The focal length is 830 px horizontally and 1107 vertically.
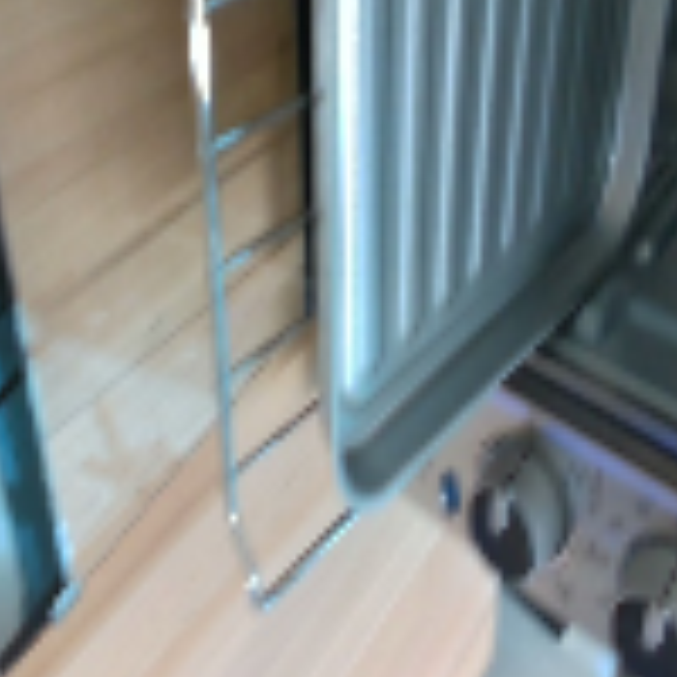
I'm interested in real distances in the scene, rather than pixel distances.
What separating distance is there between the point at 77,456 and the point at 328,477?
179 mm

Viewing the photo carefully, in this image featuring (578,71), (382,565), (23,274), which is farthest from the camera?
(382,565)

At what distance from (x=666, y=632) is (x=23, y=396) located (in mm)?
216

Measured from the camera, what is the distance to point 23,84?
24.6 centimetres

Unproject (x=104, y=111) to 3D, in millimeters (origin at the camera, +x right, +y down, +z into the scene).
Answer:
(-77, -56, 272)

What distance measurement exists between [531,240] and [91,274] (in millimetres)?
168

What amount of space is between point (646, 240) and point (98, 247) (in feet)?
0.762

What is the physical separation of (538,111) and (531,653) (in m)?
0.600

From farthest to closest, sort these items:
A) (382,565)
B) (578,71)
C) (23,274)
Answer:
1. (382,565)
2. (578,71)
3. (23,274)

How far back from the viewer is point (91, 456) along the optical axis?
306 millimetres

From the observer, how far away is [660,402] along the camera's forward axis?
11.99 inches

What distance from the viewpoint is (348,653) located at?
53.5 cm

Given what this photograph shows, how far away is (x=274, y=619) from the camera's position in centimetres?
44.8

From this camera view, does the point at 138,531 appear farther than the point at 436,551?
No

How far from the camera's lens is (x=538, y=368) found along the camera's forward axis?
0.324 metres

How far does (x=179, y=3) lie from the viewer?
0.286m

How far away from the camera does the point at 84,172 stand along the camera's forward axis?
0.272m

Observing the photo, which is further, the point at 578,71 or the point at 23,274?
the point at 578,71

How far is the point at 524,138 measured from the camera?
0.311 m

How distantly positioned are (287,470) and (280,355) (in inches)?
2.12

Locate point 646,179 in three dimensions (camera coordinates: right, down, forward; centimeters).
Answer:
(14.5, -5.6, 39.8)

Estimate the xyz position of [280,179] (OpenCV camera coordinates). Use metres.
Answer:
(-0.024, -0.051, 0.354)

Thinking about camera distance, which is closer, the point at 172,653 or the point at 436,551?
the point at 172,653
